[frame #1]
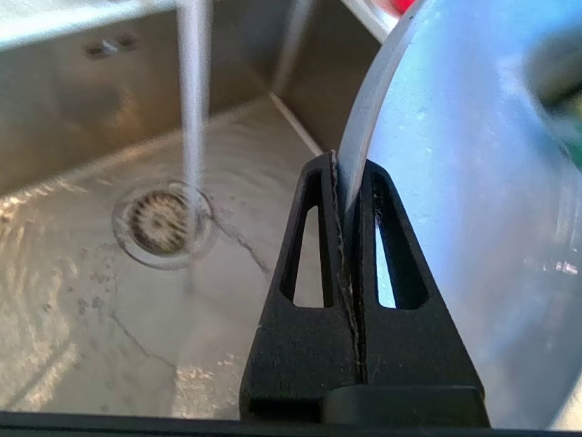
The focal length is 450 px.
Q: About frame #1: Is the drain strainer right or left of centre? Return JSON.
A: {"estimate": "left"}
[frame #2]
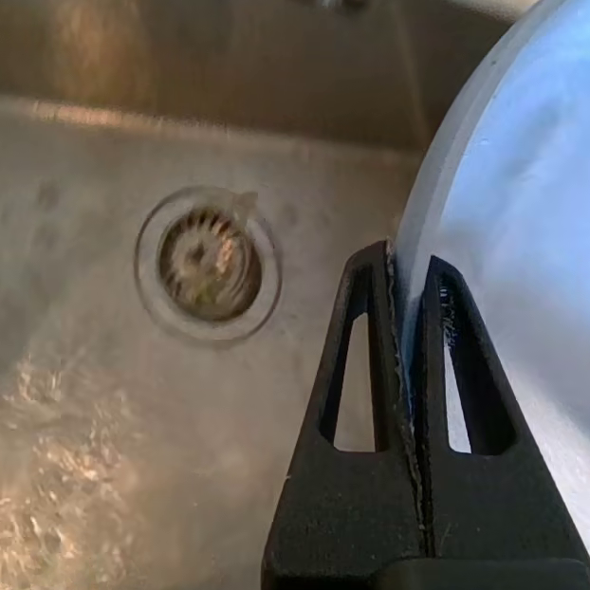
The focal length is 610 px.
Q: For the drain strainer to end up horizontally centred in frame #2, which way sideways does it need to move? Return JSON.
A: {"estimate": "right"}
